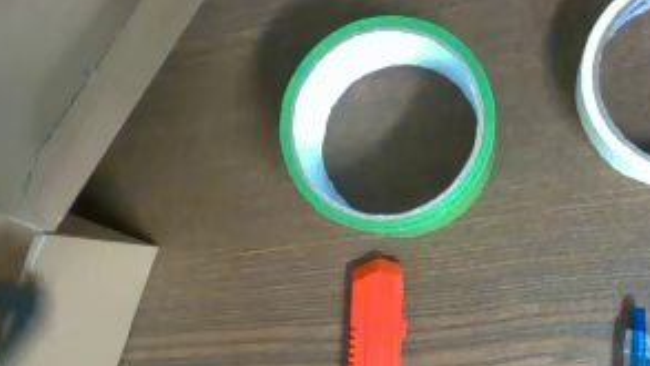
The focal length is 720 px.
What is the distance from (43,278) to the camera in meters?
0.28

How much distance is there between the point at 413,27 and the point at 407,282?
11.7cm

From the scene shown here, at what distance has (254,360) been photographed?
353 mm

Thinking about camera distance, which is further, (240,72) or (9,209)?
(240,72)

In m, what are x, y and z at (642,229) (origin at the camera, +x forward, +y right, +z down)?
(0.320, 0.141, 0.021)

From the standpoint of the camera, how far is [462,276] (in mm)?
335

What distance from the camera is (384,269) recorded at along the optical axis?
1.102 ft

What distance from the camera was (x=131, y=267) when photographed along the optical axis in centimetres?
35.2

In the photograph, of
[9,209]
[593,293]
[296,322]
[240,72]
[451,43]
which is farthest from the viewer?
[240,72]

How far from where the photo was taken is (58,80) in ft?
1.01

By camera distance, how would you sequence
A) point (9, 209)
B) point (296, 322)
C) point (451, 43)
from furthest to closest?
1. point (296, 322)
2. point (451, 43)
3. point (9, 209)

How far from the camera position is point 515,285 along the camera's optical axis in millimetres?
329

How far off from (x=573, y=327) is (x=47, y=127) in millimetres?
243

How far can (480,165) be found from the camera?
291mm

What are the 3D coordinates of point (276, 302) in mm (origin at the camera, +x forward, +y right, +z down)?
(354, -24, 60)

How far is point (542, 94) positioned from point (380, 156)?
80 millimetres

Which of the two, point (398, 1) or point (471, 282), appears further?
point (398, 1)

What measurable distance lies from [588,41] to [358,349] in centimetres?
17.0

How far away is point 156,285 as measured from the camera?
1.215ft

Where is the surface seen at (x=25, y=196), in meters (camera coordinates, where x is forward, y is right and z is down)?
(0.270, -0.112, 0.005)

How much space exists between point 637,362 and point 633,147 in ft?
0.30

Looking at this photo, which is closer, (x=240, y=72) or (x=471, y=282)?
(x=471, y=282)

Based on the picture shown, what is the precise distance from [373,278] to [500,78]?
4.35 inches
